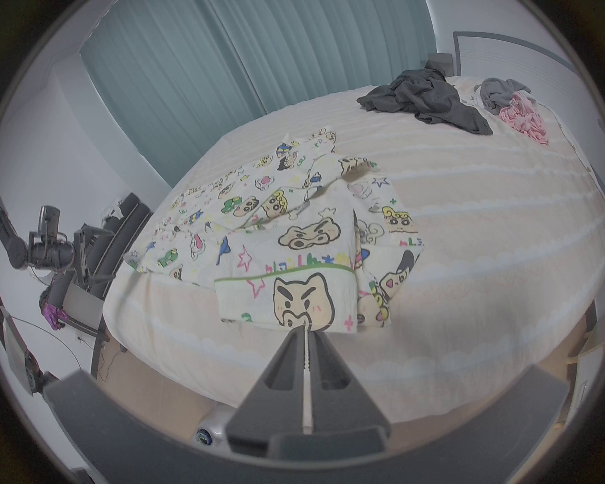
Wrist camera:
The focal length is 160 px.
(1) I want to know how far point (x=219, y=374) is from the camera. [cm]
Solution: 12.9 centimeters.
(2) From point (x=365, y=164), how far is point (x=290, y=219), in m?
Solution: 0.134 meters.
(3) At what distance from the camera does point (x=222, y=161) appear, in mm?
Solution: 568 millimeters.
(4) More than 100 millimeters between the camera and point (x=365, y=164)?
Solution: Yes.
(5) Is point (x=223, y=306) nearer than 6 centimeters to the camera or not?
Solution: No.
